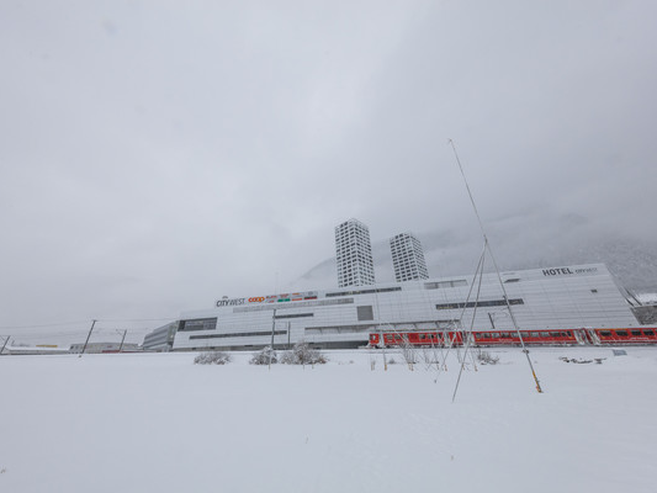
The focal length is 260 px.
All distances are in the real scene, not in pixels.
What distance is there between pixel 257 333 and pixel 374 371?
54829 mm

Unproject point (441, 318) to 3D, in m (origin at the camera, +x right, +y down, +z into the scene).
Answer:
(25.05, 16.66, 58.53)

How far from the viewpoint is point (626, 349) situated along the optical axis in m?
32.4

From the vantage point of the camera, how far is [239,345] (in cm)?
6711

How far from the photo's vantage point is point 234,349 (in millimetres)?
67221

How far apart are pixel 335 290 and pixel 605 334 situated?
4797 cm

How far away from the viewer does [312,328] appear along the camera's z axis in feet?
208

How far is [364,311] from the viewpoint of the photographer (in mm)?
62932

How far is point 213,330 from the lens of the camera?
70573 millimetres

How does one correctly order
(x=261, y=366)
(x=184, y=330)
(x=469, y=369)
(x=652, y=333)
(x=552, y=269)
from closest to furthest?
(x=469, y=369)
(x=261, y=366)
(x=652, y=333)
(x=552, y=269)
(x=184, y=330)

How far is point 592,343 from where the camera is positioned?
40541mm

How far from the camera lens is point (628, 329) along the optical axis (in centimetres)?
3776

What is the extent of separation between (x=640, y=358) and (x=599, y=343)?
2202cm

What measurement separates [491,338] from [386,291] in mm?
26777

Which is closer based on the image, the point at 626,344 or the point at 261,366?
the point at 261,366

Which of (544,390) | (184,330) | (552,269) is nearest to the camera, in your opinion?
(544,390)

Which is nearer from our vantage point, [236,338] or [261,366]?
[261,366]

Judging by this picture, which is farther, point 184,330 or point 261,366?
point 184,330

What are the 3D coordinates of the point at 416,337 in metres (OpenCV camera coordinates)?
(13.08, 14.13, 39.54)

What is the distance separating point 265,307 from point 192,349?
81.6 feet

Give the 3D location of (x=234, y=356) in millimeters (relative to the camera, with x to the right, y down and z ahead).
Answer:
(-13276, 15740, 35008)

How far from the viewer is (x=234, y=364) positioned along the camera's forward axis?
26853 mm

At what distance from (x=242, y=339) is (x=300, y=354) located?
157ft
